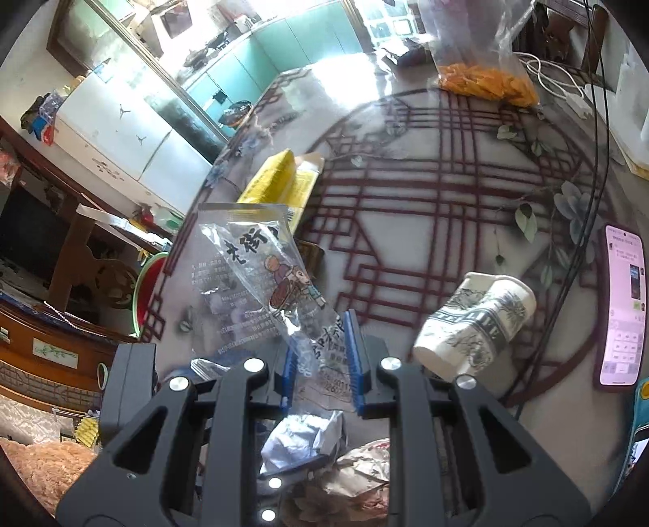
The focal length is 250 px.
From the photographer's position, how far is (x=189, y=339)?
295 mm

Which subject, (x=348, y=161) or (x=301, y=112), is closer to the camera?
(x=348, y=161)

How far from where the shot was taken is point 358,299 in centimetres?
22.6

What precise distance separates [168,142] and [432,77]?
176.9 centimetres

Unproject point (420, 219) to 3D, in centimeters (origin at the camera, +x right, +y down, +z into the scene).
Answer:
(9.6, -3.5, 23.3)

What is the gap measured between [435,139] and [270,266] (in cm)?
26.4

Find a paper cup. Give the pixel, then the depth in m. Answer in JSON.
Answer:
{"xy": [473, 324], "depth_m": 0.135}

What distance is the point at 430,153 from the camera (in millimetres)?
259

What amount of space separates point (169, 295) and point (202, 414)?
35.8 centimetres

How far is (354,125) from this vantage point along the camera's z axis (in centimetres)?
33.3

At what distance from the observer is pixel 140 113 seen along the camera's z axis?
3.763ft

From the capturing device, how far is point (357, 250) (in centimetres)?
24.8

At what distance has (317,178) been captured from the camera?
0.314 meters

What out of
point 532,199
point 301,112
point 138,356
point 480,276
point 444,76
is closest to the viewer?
point 138,356

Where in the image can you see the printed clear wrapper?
[259,279]

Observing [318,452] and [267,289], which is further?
[318,452]

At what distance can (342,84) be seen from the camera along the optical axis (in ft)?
1.338

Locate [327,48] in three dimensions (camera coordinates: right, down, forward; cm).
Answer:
(4.4, -208.5, 189.9)

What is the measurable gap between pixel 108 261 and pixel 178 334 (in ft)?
1.923
